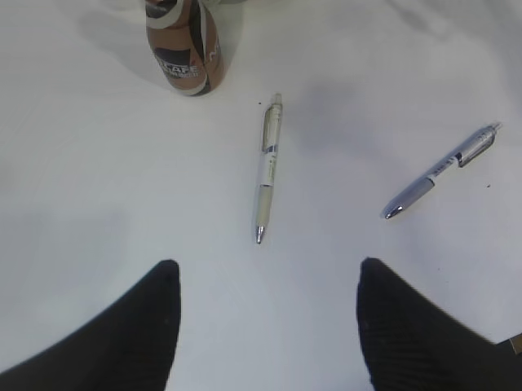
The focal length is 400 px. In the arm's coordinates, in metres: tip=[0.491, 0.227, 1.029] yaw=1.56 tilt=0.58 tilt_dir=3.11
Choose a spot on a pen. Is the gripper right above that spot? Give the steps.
Pen: pixel (481, 140)
Going straight down, the gripper lands at: (261, 274)
Error right in the image ≈ 0.209 m
Error up in the image ≈ 0.126 m
Image right, in the arm's axes = (cos(yaw), sin(yaw)) = (cos(1.56), sin(1.56)) = (0.011, 1.000)
Image up, in the arm's axes = (-sin(yaw), cos(yaw)) = (-1.000, 0.011)
Move = error right * image right + error up * image up = 0.209 * (0.011, 1.000) + 0.126 * (-1.000, 0.011) = (-0.124, 0.210) m
Target = tip + move = (0.491, 0.227) + (-0.124, 0.210) = (0.367, 0.437) m
Length of the move = sqrt((-0.124)^2 + 0.210^2) = 0.244 m
Lined up (within 0.02 m)? 0.244 >= 0.02, so no
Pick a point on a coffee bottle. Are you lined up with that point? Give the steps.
Coffee bottle: pixel (182, 32)
Going straight down, the gripper lands at: (261, 274)
Error right in the image ≈ -0.061 m
Error up in the image ≈ 0.178 m
Image right, in the arm's axes = (cos(yaw), sin(yaw)) = (cos(1.56), sin(1.56)) = (0.011, 1.000)
Image up, in the arm's axes = (-sin(yaw), cos(yaw)) = (-1.000, 0.011)
Move = error right * image right + error up * image up = -0.061 * (0.011, 1.000) + 0.178 * (-1.000, 0.011) = (-0.179, -0.059) m
Target = tip + move = (0.491, 0.227) + (-0.179, -0.059) = (0.312, 0.168) m
Length of the move = sqrt((-0.179)^2 + (-0.059)^2) = 0.188 m
Lined up (within 0.02 m)? 0.188 >= 0.02, so no
